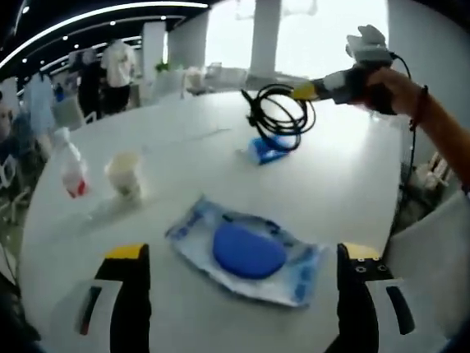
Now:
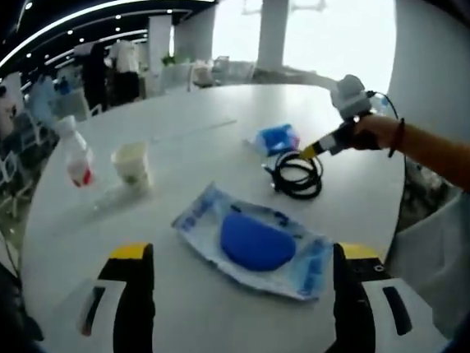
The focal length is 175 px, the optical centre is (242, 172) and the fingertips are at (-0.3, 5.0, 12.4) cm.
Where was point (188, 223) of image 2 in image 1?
[180, 233]
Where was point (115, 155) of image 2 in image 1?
[108, 167]
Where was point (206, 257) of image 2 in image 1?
[198, 266]
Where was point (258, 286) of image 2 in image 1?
[250, 294]
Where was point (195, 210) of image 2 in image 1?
[187, 220]
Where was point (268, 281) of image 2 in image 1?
[259, 289]
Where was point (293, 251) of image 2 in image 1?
[284, 259]
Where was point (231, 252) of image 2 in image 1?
[223, 261]
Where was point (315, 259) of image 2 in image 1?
[306, 266]
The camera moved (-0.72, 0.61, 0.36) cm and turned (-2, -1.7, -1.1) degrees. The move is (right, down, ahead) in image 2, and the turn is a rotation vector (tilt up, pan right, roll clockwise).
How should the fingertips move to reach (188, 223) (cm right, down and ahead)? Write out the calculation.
In image 1: (180, 233)
Lens distortion: small
Corrected for the turn = (180, 233) rotated by (2, 1.7, 1.1) degrees = (185, 225)
Shift in x = 185 - 188 = -3 px, too small to triangulate
Depth by eye ≈ 22.6 cm
Right of the camera ≈ -7.5 cm
Down from the camera ≈ 7.2 cm
Offset = (right, down, depth) - fingertips = (-7.5, 7.2, 22.6) - (-0.3, 5.0, 12.4) = (-7.2, 2.2, 10.2) cm
Would the fingertips close on that exact spot? no
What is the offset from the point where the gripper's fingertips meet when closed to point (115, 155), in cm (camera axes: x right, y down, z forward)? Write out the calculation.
In image 1: (108, 167)
Lens distortion: too large to triangulate
Depth by eye ≈ 24.6 cm
Right of the camera ≈ -22.2 cm
Down from the camera ≈ -2.8 cm
Offset = (right, down, depth) - fingertips = (-22.2, -2.8, 24.6) - (-0.3, 5.0, 12.4) = (-21.9, -7.8, 12.2) cm
Would the fingertips close on that exact spot? no
